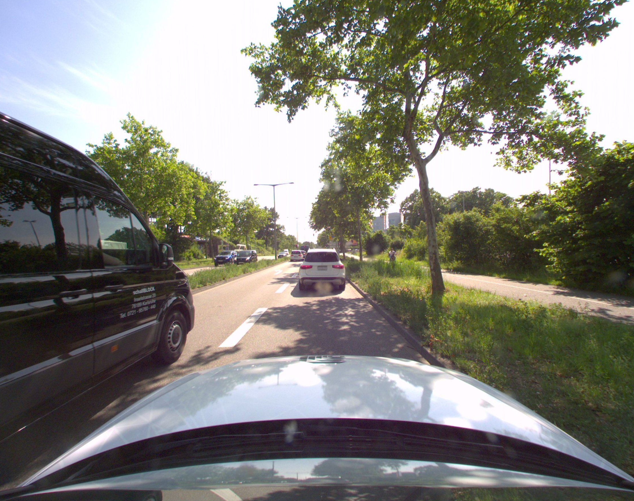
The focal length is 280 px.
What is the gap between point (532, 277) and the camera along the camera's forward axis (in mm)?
12520

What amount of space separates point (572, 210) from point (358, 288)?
28.5 feet

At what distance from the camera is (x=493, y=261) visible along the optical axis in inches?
651

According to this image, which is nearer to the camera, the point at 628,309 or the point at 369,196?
the point at 628,309

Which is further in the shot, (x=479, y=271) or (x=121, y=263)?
(x=479, y=271)

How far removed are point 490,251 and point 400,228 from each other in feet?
163

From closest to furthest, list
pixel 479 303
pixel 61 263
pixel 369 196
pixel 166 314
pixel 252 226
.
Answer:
pixel 61 263 < pixel 166 314 < pixel 479 303 < pixel 369 196 < pixel 252 226

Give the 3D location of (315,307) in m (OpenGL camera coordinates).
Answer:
(-0.04, -1.52, -7.49)

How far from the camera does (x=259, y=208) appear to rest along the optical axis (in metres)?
54.1

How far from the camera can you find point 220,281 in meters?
13.1

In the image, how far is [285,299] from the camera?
8749 mm

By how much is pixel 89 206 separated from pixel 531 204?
14.8 meters

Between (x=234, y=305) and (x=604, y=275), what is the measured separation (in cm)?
1219

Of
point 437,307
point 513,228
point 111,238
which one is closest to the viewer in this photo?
point 111,238

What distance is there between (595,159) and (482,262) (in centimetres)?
1171

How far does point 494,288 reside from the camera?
9.99 m

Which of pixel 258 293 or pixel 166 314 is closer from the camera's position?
pixel 166 314

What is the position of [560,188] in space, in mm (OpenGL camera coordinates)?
(9005, 2256, -10169)

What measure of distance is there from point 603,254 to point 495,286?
337 cm

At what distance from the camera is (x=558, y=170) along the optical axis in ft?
30.0

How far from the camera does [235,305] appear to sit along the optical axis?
792 centimetres

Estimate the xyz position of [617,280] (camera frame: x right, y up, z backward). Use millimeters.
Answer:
(9566, -928, -8773)

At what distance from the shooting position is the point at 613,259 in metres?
9.31
